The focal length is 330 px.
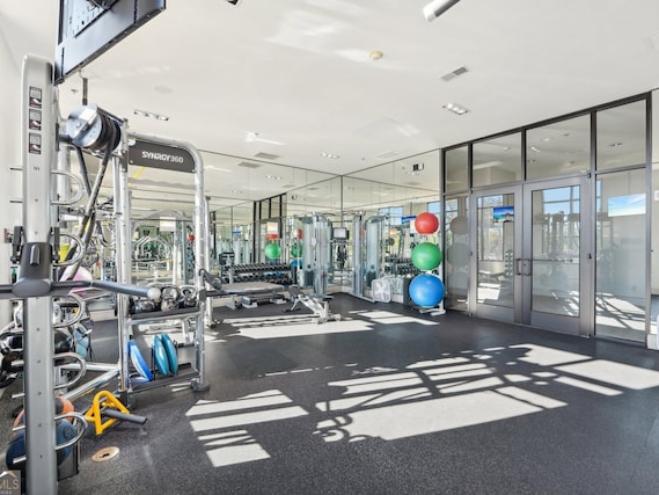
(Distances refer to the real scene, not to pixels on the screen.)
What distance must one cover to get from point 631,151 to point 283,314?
5.71 m

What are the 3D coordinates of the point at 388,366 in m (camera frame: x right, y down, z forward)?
(0.63, 1.28, 3.52)

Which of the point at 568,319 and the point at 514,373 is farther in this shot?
the point at 568,319

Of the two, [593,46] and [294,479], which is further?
[593,46]

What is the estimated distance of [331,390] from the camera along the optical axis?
2.94 metres

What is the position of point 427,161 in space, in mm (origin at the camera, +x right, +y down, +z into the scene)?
(2105, -1846, 7097)

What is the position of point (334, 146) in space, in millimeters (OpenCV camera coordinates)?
(77, -1986, 6423)

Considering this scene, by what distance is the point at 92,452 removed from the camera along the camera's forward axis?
6.52ft

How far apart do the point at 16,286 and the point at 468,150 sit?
653 cm

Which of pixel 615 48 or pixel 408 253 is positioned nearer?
pixel 615 48

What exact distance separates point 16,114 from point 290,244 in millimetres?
5630

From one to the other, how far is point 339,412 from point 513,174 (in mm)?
4986

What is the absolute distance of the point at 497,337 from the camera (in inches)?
185

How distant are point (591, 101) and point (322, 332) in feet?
15.9

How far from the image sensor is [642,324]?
179 inches

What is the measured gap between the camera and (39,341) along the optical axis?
1333 mm

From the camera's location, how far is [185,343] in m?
4.18

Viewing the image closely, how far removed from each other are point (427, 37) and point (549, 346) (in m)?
3.98

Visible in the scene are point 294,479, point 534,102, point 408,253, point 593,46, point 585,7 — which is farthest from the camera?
point 408,253

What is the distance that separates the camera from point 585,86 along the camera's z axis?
4.05 meters

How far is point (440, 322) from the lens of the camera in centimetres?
556

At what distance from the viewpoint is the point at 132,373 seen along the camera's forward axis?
288 centimetres

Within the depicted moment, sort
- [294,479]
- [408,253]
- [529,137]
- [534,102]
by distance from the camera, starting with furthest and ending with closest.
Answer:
[408,253] > [529,137] > [534,102] > [294,479]
